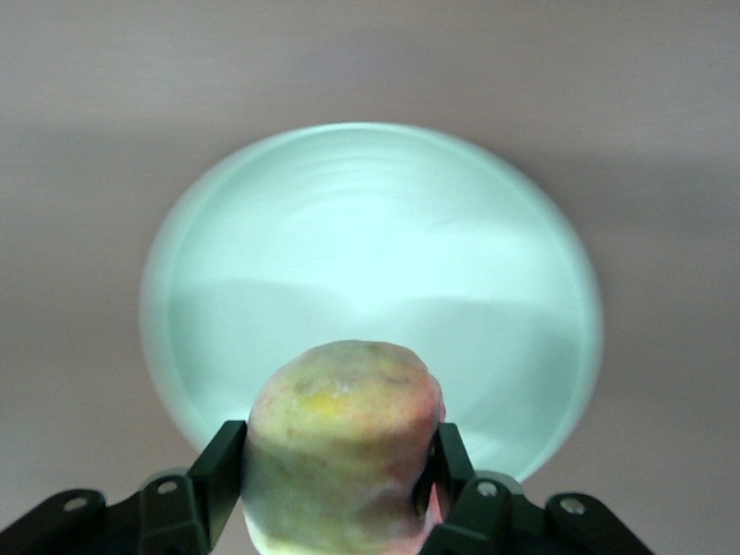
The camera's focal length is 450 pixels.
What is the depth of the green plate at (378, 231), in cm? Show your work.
Physical size ≈ 24.9 cm
Edge pixels: (146, 270), (601, 316)
Size in the image = √((601 − 146)² + (316 − 270)²) = 457 px
Distance = focal length × physical size / size in the image = 450 × 24.9 / 457 = 24.5 cm
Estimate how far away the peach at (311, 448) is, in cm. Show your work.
Physical size ≈ 5.5 cm
Edge pixels: (245, 448), (428, 448)
Size in the image = 428 − 245 = 183 px
Distance = focal length × physical size / size in the image = 450 × 5.5 / 183 = 13.5 cm
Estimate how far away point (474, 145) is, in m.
0.215
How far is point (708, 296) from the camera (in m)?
0.224
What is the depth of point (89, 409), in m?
0.293
